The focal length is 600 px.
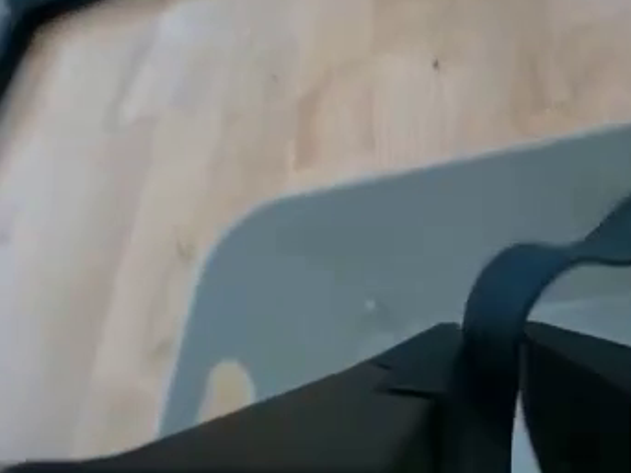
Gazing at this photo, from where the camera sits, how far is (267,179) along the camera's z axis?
0.306 metres

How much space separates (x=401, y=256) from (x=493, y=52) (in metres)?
0.146

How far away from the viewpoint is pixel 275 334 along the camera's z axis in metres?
0.187

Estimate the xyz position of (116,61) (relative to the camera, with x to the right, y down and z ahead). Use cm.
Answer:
(-13.3, -12.0, 44.0)

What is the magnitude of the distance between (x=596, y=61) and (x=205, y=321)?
0.193 m

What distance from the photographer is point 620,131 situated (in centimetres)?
12.7

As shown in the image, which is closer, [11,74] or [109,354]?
[109,354]

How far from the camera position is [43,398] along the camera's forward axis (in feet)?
1.003

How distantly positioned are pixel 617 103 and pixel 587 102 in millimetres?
12

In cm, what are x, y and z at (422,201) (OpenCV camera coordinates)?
(2.9, -0.9, 15.8)

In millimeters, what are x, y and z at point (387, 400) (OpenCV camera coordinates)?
(7, 17, 60)

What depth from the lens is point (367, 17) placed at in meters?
0.333

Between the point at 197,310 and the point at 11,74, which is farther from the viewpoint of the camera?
the point at 11,74

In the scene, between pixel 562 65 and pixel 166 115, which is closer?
pixel 562 65

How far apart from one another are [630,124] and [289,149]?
202 millimetres

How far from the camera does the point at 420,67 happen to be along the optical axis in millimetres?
292

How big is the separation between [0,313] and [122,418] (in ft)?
0.404

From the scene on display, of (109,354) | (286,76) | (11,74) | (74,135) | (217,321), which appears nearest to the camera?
(217,321)

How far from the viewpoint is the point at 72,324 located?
12.66 inches

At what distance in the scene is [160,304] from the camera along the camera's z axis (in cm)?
29.8

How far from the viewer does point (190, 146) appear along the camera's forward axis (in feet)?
1.148

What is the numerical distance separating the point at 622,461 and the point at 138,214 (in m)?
0.310

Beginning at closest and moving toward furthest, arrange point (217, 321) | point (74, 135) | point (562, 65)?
point (217, 321) → point (562, 65) → point (74, 135)
